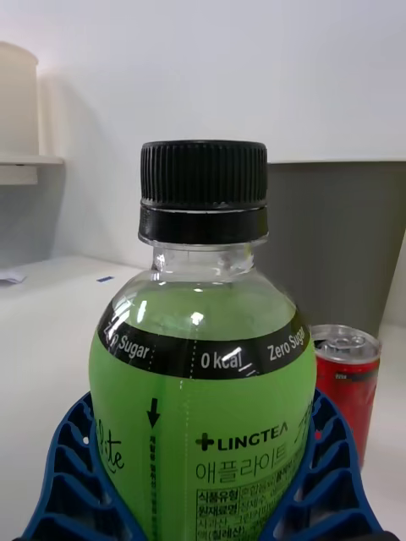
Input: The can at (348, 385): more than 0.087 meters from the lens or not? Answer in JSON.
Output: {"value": true}
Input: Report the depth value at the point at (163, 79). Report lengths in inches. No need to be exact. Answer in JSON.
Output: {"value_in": 25}
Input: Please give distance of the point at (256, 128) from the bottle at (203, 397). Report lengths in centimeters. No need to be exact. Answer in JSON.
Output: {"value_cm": 54}
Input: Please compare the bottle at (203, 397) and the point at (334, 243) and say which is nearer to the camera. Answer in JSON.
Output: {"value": "bottle at (203, 397)"}
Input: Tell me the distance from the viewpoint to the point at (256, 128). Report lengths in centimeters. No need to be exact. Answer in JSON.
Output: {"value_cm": 54}
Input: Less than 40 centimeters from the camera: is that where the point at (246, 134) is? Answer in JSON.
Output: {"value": false}
